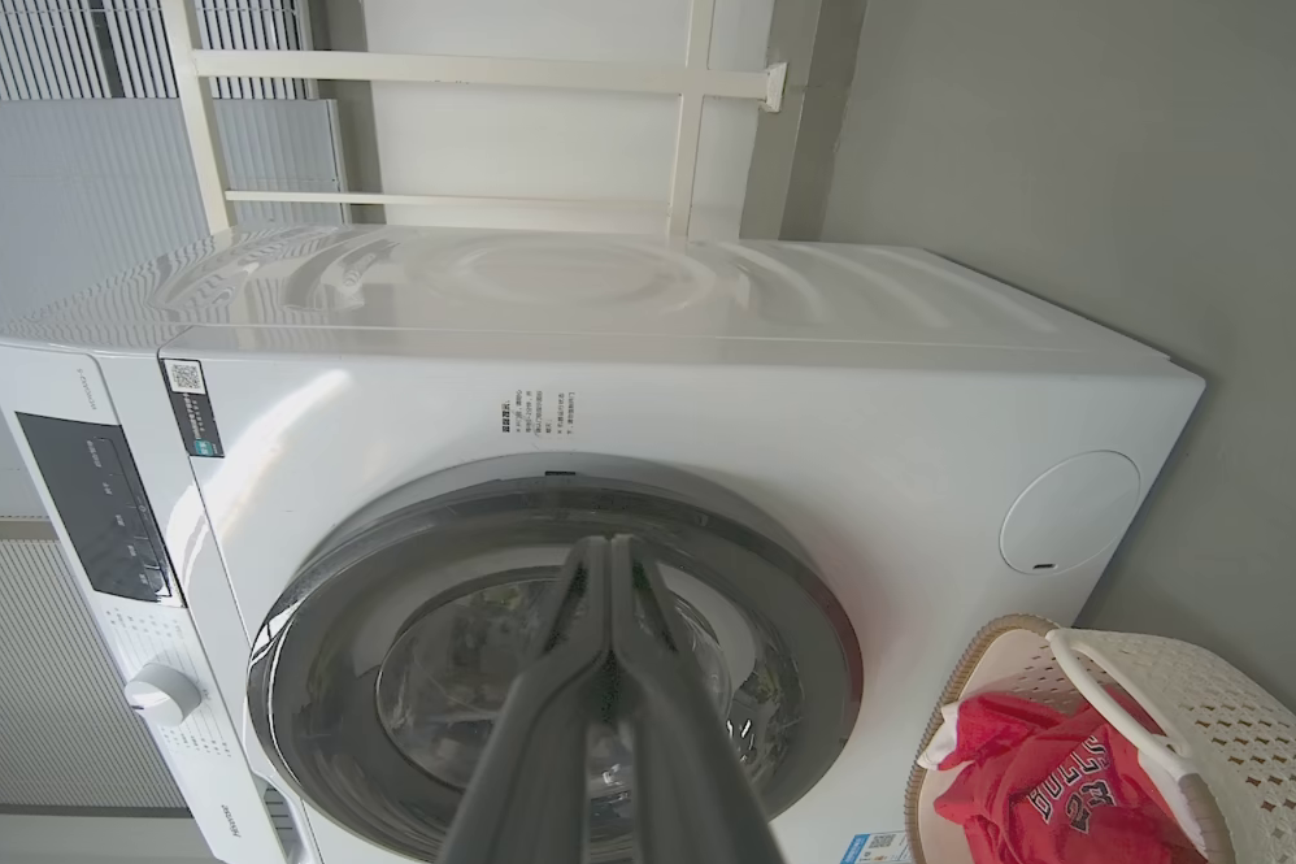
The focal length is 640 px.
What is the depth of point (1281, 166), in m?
0.351
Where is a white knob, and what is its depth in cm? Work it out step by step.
Pixel: (160, 695)
Opposite edges: (138, 672), (184, 717)
Size in pixels = √((184 − 138)² + (717 − 672)²) = 64 px
True size ≈ 5.1 cm
Depth = focal length × true size ÷ size in pixels = 640 × 5.1 ÷ 64 = 51.0 cm
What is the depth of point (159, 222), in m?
0.993
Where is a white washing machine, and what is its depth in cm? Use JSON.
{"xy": [339, 416], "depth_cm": 37.5}
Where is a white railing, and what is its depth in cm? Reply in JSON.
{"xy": [691, 81], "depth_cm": 91.8}
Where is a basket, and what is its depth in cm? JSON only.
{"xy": [1286, 815], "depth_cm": 28.3}
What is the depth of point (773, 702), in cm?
47.7
